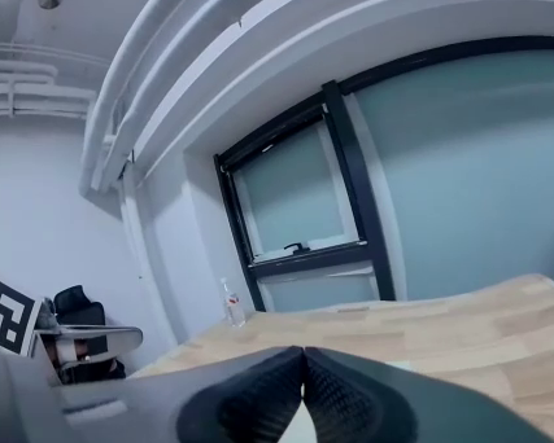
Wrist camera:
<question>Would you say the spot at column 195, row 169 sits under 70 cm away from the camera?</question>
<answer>no</answer>
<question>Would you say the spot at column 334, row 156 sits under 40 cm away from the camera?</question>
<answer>no</answer>
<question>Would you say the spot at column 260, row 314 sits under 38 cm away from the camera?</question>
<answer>no</answer>
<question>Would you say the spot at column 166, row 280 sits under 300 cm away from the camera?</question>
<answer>yes</answer>
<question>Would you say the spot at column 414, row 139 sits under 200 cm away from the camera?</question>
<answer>yes</answer>
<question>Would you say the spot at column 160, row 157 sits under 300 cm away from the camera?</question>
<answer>yes</answer>
